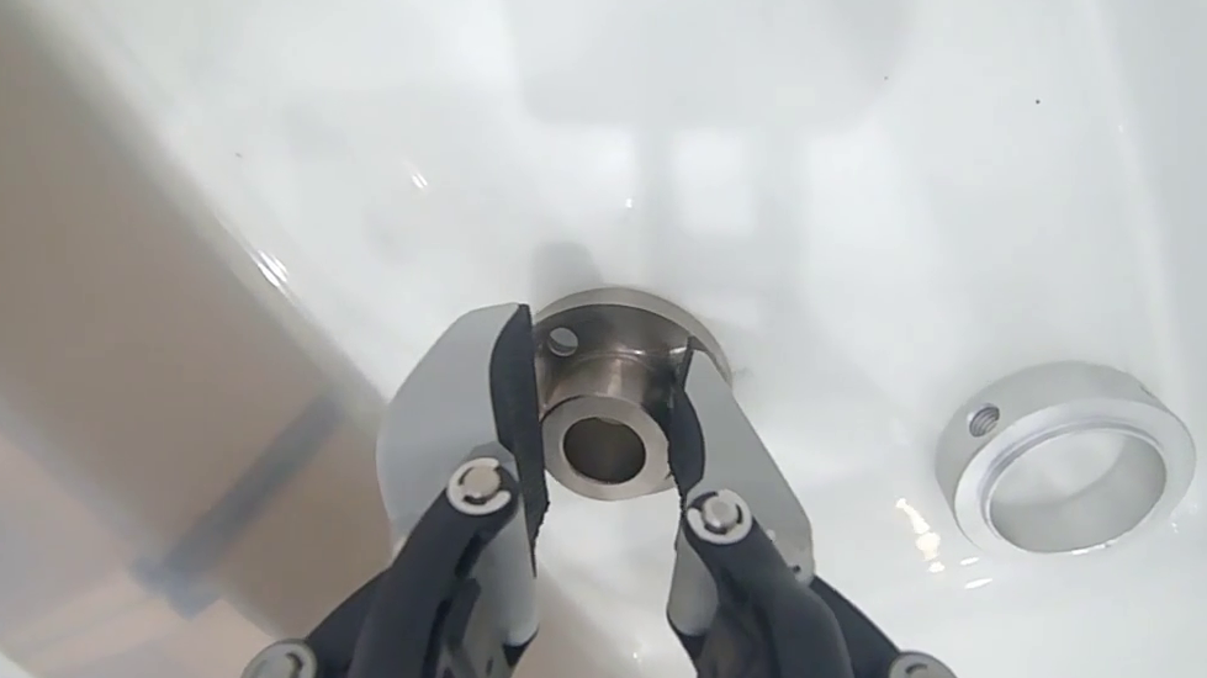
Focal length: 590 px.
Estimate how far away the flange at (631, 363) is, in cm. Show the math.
Real span ≈ 4.8 cm
Endpoints: (624, 288), (644, 493)
Span in pixels = √((644 − 624)² + (493 − 288)²) = 206 px
Depth = focal length × real span / span in pixels = 590 × 4.8 / 206 = 13.7 cm
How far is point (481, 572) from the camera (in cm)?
8.7
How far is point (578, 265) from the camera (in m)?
0.134
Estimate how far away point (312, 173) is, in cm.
13.3
